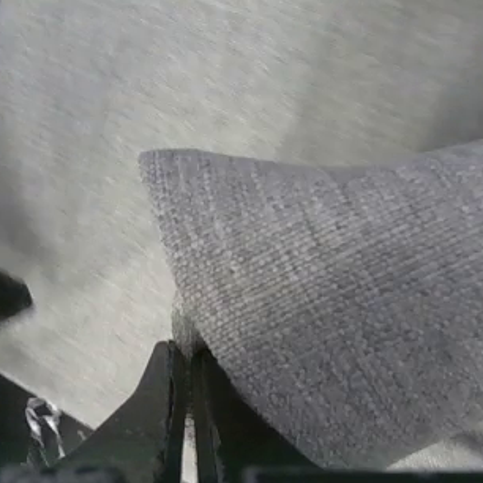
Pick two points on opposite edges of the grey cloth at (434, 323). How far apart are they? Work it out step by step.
Actual size: about 6.4 cm
Edges: (420, 156), (444, 436)
Size in the image = sqrt((444 - 420)^2 + (436 - 156)^2) = 281 px
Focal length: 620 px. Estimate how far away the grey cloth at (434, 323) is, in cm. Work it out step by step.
Distance from the camera = focal length * actual size / size in the image = 620 * 6.4 / 281 = 14.1 cm
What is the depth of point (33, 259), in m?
0.281
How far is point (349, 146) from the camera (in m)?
0.207
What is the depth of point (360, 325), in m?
0.131
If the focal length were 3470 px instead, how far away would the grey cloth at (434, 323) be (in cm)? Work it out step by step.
Distance from the camera = focal length * actual size / size in the image = 3470 * 6.4 / 281 = 79.0 cm
